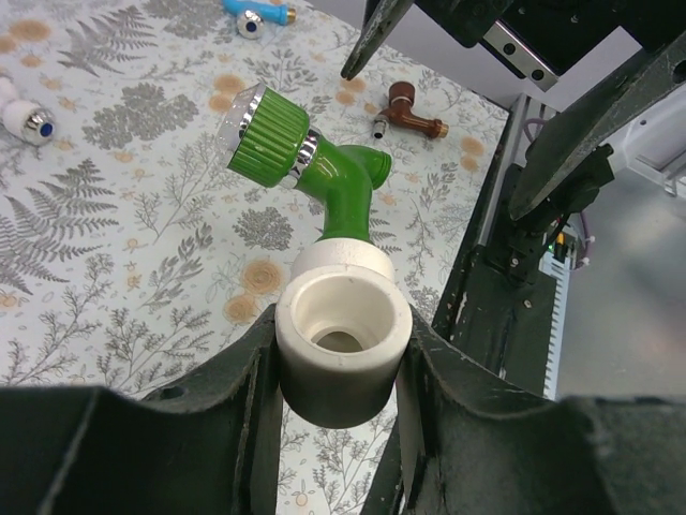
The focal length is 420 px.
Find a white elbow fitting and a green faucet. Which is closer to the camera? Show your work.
White elbow fitting: at (27, 120), depth ≈ 40.1 cm
Green faucet: at (268, 142), depth ≈ 16.5 cm
Comparison: 16.5 < 40.1
Closer: green faucet
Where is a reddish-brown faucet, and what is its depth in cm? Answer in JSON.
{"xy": [399, 115], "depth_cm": 58.3}
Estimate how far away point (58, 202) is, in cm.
40.4
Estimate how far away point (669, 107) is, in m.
0.413
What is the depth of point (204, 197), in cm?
45.2
